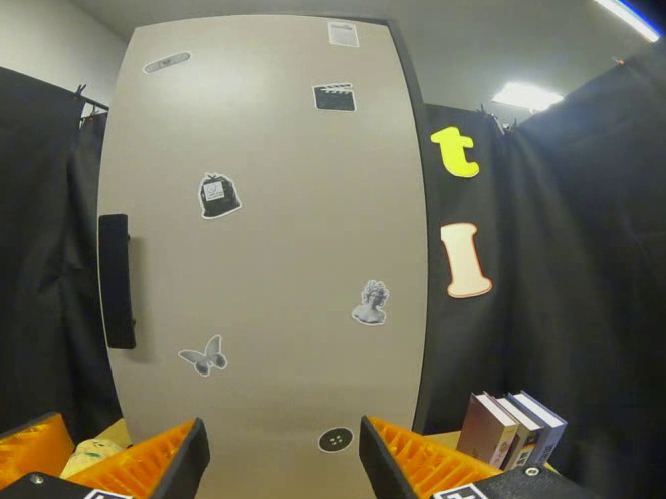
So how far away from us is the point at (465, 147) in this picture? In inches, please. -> 54.1 in
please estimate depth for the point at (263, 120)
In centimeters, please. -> 33.0 cm
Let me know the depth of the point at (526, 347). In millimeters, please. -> 922 mm
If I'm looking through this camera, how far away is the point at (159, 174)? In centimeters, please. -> 30.0 cm
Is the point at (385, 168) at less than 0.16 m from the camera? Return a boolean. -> false
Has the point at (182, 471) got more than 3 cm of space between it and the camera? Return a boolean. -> true
